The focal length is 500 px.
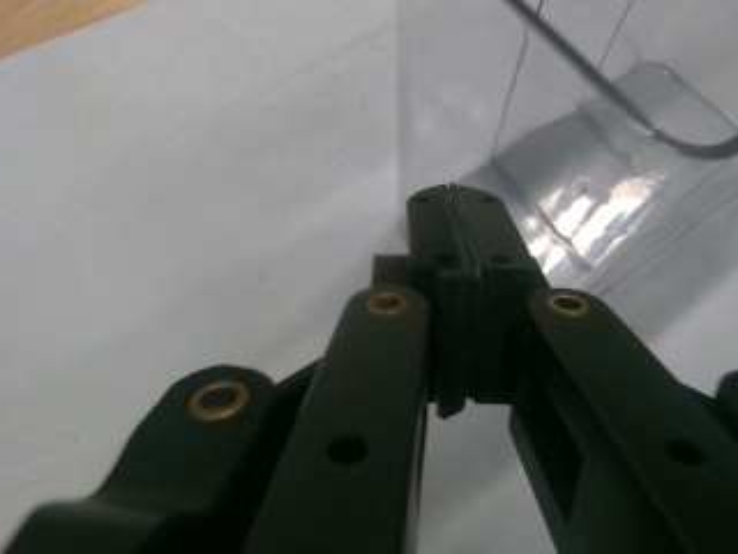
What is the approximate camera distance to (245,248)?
16.1cm

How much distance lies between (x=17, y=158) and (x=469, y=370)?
0.171 metres

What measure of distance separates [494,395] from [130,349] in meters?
0.109

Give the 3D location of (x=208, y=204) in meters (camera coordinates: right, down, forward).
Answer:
(-0.051, -0.024, 0.168)

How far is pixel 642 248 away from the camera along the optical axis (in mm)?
156

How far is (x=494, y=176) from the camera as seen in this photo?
0.562 feet

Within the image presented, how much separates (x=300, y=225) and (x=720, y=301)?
0.136 m

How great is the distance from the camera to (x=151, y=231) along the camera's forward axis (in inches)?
6.50

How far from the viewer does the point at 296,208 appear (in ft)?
0.545

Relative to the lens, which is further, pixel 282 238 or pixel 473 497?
pixel 282 238

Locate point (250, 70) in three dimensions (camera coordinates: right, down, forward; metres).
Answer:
(-0.044, -0.077, 0.190)

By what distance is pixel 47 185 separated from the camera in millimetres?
173

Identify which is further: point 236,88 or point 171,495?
point 236,88

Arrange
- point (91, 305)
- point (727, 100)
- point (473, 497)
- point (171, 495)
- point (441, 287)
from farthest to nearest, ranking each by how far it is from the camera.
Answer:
point (727, 100), point (91, 305), point (473, 497), point (441, 287), point (171, 495)

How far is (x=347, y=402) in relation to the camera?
0.062 m

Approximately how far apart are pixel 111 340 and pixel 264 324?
43 mm

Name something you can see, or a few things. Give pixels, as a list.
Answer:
- tray (619,139)

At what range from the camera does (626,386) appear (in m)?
0.061
